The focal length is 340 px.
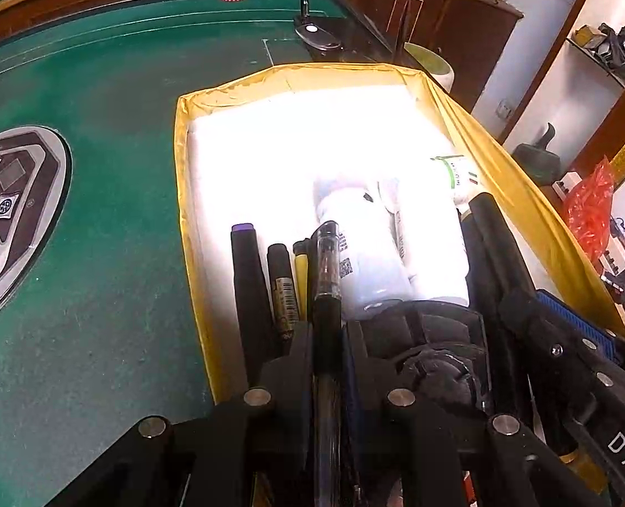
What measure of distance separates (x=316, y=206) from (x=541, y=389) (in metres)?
0.143

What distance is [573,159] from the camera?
93.8 cm

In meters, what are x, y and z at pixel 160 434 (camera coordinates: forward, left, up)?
(0.065, 0.035, -0.042)

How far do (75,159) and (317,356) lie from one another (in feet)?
0.714

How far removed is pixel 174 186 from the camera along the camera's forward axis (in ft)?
0.645

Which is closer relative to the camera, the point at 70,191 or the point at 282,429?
the point at 282,429

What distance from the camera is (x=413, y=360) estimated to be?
0.422 feet

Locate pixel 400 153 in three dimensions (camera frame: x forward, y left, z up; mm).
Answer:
(202, -55, 63)

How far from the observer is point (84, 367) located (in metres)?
0.133

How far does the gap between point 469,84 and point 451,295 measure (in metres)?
1.519

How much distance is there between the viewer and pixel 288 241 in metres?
0.175

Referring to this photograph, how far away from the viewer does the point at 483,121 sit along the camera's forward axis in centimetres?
139.0

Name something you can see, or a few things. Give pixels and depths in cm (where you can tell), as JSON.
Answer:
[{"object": "green bench", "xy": [50, 302], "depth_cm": 14.5}, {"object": "yellow-rimmed tray", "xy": [195, 191]}, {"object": "clear gel pen", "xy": [326, 302]}]

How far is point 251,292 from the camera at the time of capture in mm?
150

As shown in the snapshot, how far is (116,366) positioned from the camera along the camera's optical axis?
0.137m

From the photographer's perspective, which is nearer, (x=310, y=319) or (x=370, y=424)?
(x=370, y=424)

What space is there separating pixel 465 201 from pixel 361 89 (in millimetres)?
111

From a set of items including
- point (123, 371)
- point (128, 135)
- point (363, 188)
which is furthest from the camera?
point (128, 135)
